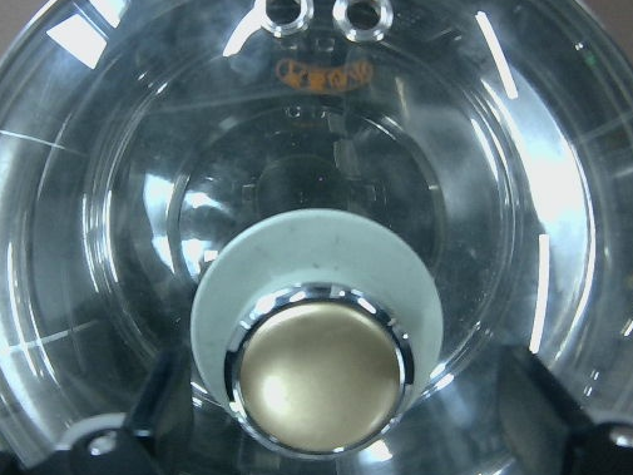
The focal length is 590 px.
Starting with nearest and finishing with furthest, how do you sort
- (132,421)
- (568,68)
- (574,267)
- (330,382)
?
1. (132,421)
2. (330,382)
3. (568,68)
4. (574,267)

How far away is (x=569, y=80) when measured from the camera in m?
0.185

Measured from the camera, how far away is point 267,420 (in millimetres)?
138

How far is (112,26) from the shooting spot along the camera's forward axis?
17.9 centimetres

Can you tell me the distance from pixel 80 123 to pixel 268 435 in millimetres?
122

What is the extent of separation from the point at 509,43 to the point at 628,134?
47 mm

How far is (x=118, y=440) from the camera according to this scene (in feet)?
0.342

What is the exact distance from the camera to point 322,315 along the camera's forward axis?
0.438ft

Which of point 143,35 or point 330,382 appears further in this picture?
point 143,35

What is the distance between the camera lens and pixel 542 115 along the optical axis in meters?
0.195

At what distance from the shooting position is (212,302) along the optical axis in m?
0.159

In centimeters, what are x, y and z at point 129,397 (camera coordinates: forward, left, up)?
(23.1, 7.4, -6.3)

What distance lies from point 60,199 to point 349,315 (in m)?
0.122

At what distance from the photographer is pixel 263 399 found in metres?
0.137

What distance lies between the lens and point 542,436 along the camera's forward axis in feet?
0.397

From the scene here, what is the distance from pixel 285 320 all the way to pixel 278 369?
0.012m

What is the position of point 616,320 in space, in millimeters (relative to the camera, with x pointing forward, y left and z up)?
(200, -101, -28)

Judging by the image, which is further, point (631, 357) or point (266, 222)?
point (631, 357)

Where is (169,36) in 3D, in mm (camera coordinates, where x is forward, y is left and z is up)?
(189, 48, 66)

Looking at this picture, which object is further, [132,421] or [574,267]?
[574,267]

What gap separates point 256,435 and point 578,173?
5.31 inches

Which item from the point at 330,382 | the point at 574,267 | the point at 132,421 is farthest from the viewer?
the point at 574,267
